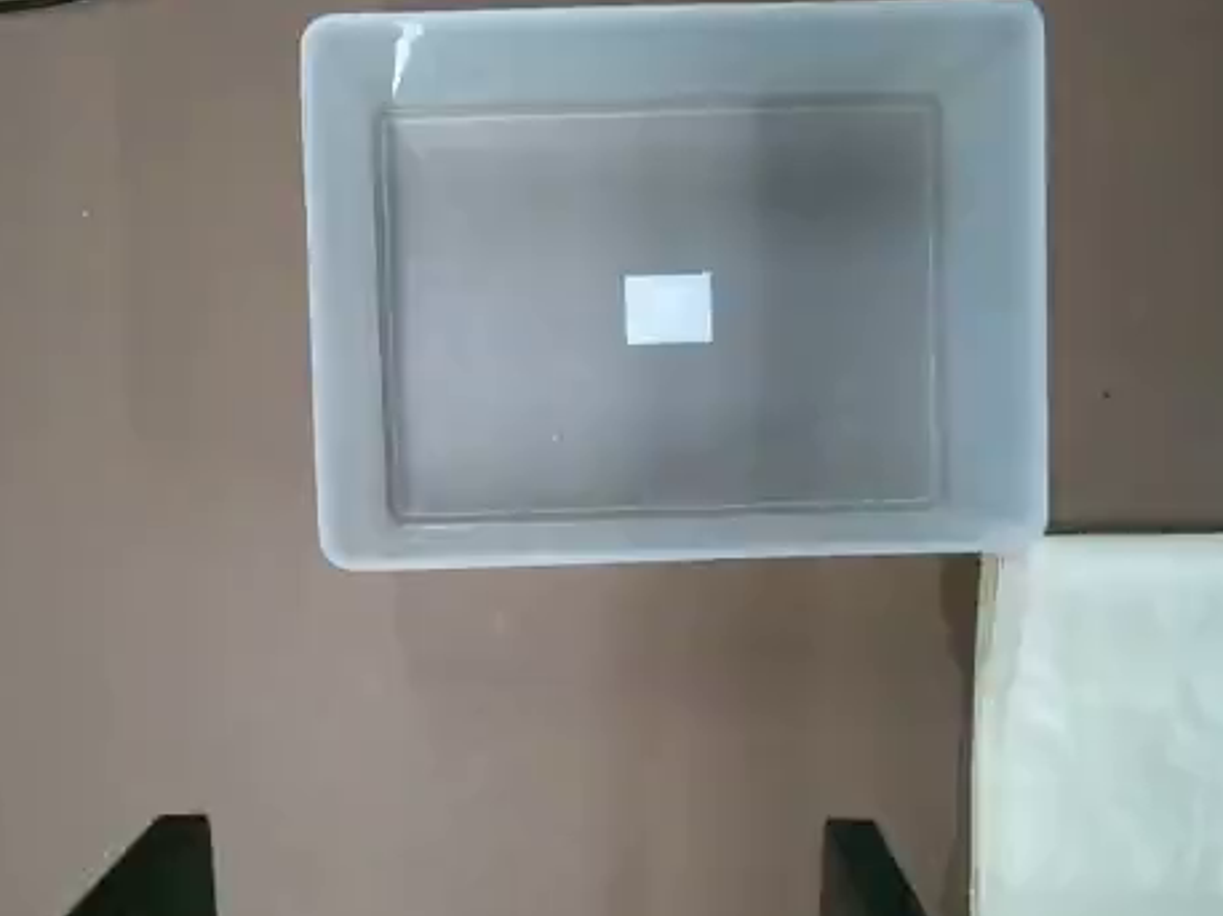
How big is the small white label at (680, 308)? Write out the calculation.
Physical size ≈ 4.6 cm
Endpoints: (627, 311), (712, 307)
Size in the image = √((712 - 627)² + (311 - 307)²) = 85 px
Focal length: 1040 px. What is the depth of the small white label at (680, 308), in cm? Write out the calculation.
Distance from the camera = focal length × physical size / size in the image = 1040 × 4.6 / 85 = 56.3 cm
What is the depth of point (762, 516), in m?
0.55
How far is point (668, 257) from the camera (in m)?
0.55
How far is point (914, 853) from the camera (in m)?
0.57
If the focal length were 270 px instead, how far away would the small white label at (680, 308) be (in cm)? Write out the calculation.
Distance from the camera = focal length × physical size / size in the image = 270 × 4.6 / 85 = 14.6 cm
